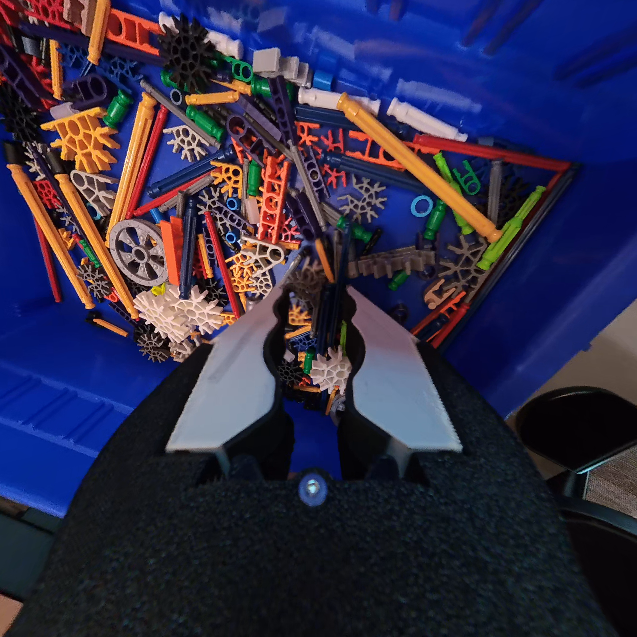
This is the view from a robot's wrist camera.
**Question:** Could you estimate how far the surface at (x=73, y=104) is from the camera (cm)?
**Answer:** Roughly 12.5 cm.

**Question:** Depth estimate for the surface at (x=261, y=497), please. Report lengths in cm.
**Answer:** Roughly 5.0 cm.

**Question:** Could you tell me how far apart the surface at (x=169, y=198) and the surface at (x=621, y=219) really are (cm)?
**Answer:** Roughly 18.4 cm.

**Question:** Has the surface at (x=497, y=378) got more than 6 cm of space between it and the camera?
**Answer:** Yes.

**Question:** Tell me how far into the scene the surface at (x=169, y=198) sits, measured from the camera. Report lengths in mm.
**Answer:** Roughly 140 mm.

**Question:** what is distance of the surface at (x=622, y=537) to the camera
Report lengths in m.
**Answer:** Roughly 0.101 m.

